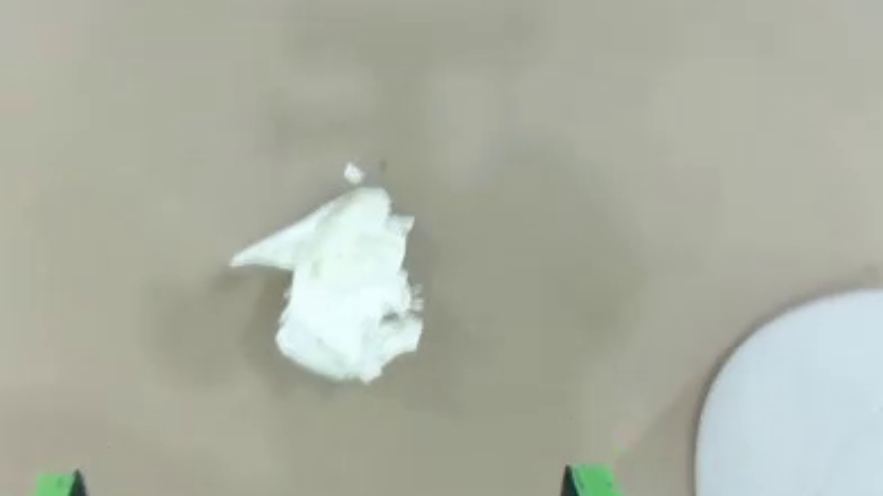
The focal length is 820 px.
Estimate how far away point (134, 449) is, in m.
0.295
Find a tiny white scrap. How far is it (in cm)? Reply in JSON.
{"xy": [354, 303], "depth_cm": 26.5}
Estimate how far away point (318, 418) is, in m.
0.295
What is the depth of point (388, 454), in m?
0.298
